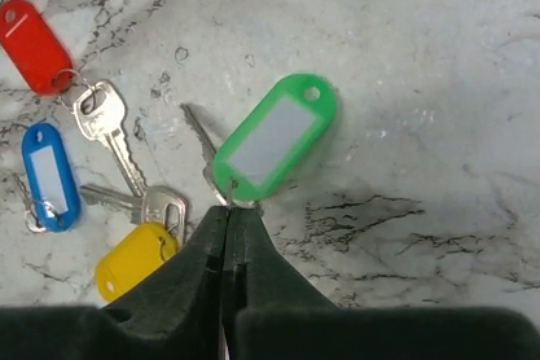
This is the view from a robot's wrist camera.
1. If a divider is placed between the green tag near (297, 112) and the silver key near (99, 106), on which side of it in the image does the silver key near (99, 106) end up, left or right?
left
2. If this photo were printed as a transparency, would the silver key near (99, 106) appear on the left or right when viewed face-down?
right
